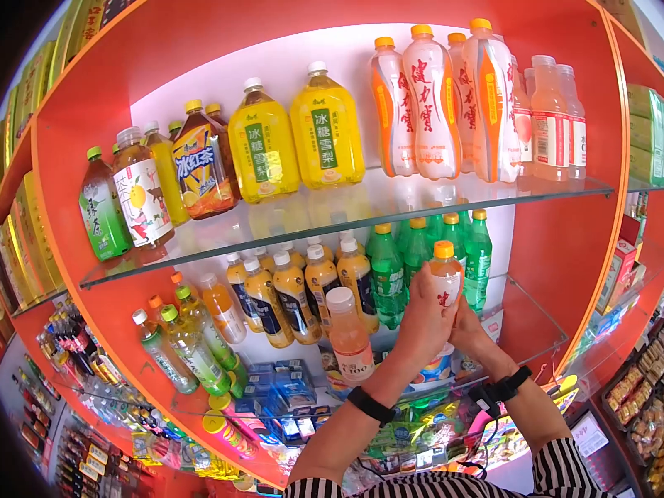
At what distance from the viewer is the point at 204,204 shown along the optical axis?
1.207 feet

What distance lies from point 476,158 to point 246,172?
0.320 meters

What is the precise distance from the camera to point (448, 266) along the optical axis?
0.360m

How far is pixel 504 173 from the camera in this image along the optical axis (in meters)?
0.254

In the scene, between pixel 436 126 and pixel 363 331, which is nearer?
pixel 436 126

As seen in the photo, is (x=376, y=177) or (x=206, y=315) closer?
(x=206, y=315)

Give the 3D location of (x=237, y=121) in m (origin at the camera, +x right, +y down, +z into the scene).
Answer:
(-0.138, -0.180, 0.313)

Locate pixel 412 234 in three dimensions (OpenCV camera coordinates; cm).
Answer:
(14.9, -2.7, 45.6)

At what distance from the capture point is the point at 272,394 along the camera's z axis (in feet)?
2.139

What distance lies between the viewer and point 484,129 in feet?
0.811

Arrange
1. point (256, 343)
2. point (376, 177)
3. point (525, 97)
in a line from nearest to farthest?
point (525, 97)
point (376, 177)
point (256, 343)

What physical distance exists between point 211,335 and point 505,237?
748 millimetres

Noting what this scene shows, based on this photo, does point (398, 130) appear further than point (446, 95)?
Yes

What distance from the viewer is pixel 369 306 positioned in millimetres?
503

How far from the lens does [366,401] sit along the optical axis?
0.267 m

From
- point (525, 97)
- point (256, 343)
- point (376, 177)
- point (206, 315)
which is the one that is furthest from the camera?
point (256, 343)

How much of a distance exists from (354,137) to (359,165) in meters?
0.042

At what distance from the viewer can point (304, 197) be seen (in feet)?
1.288

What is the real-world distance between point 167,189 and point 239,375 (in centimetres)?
57.7

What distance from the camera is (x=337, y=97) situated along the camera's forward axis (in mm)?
308

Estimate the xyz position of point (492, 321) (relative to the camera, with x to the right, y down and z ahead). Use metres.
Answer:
(0.474, 0.218, 0.630)

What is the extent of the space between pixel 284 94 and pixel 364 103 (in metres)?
0.173

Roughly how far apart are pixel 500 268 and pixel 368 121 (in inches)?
21.03
